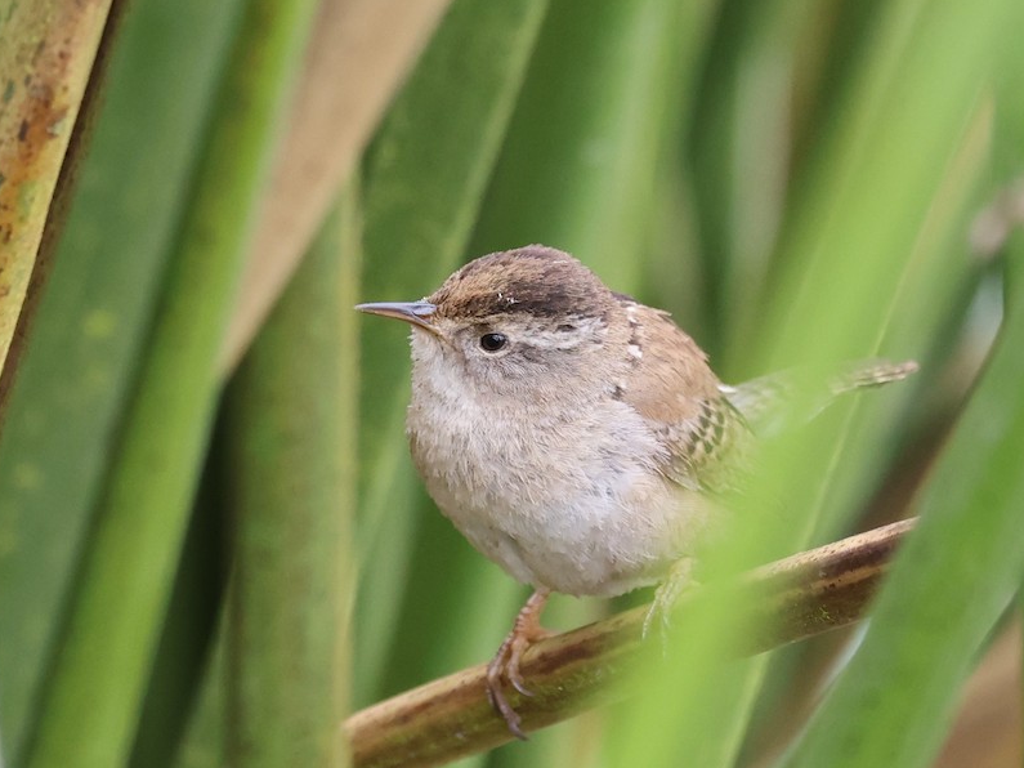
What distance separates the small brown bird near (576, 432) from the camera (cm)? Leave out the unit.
40.5

